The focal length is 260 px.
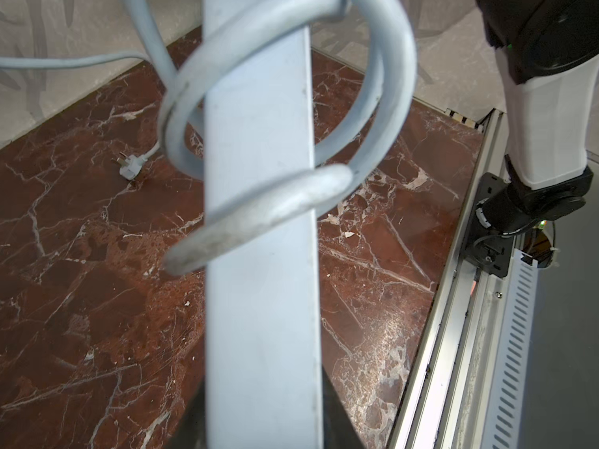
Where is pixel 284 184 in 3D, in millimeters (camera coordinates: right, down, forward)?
(-4, -9, 62)

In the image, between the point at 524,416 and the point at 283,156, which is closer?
the point at 283,156

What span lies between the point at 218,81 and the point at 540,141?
1.246 ft

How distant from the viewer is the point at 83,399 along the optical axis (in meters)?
0.27

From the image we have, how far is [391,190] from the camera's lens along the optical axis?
51.1 centimetres

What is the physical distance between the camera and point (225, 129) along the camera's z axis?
62 mm

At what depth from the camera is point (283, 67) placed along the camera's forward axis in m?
0.06

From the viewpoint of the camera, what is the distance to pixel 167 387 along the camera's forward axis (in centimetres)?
29.8

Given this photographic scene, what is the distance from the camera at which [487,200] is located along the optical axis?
49.7 cm

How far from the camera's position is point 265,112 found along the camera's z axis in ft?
0.21

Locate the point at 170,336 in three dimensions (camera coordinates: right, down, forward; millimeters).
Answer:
(-167, 135, 323)

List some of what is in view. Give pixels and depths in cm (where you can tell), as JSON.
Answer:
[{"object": "cord", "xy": [394, 71]}, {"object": "plug", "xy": [129, 170], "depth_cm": 41.3}]

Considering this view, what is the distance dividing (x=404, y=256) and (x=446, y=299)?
81 millimetres

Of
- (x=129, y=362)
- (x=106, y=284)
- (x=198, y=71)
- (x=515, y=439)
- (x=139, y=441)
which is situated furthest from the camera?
(x=515, y=439)

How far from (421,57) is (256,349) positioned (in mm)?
796

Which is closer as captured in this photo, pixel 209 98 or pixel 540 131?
pixel 209 98

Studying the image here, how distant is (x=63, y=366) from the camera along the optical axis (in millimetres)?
282
